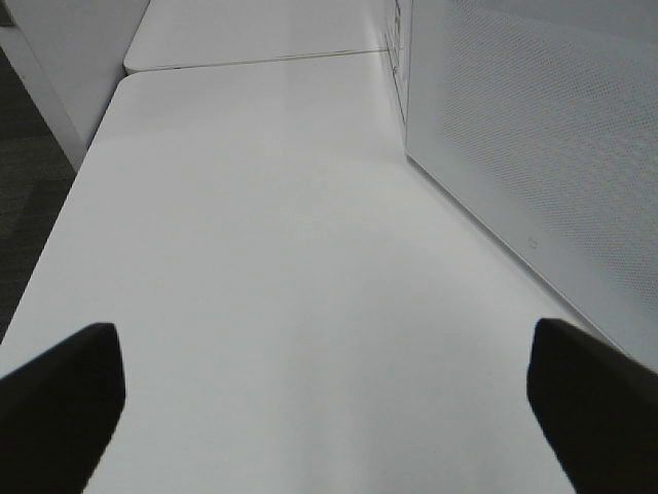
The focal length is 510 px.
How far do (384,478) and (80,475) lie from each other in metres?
0.271

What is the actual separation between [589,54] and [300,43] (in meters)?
0.495

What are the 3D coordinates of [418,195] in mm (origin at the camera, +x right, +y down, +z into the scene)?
(91, -29, 501)

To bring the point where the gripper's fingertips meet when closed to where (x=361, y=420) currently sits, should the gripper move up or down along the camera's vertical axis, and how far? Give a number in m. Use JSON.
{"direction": "down", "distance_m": 0.106}

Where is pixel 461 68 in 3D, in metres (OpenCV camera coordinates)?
(0.103, -0.120, 0.393)

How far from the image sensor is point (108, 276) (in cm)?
46.7

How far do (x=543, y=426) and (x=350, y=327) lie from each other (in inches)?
11.65

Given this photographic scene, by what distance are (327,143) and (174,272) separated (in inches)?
8.63

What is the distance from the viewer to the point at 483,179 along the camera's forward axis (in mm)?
427

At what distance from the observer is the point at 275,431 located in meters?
0.358

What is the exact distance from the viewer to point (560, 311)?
40.2cm

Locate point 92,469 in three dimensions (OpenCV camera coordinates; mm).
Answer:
(-49, 51, 107)

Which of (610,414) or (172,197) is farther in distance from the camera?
(172,197)

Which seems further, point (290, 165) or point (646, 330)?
point (290, 165)

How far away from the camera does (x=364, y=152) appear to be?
55.0cm

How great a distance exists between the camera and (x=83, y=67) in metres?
0.612

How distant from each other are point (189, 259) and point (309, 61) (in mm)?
347

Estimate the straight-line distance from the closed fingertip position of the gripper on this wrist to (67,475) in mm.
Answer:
57

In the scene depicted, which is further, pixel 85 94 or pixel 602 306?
pixel 85 94

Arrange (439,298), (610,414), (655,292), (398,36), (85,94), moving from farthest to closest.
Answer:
(85,94), (398,36), (439,298), (655,292), (610,414)

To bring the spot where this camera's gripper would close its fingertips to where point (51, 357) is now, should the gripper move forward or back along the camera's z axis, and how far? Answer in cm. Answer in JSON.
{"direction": "back", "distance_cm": 2.3}

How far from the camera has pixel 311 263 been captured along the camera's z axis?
1.493ft

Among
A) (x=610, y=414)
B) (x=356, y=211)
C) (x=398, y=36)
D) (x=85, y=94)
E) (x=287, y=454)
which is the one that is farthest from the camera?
(x=85, y=94)

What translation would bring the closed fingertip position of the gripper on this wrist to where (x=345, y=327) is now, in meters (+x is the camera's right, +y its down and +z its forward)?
(0.015, 0.051, 0.287)

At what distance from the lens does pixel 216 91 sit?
65.6 centimetres

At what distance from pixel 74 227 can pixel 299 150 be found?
24.4 cm

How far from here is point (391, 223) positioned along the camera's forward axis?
0.479 m
